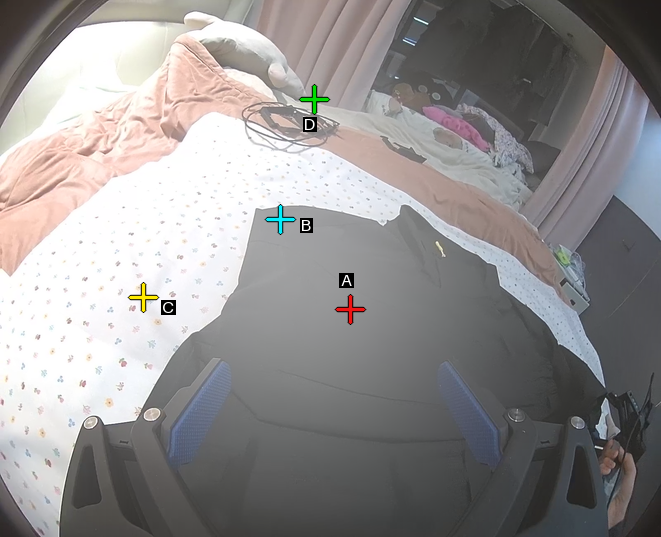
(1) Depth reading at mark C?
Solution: 196 mm.
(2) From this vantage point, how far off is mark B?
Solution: 324 mm.
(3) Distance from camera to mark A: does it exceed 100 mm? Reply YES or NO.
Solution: YES.
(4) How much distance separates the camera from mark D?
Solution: 1096 mm.
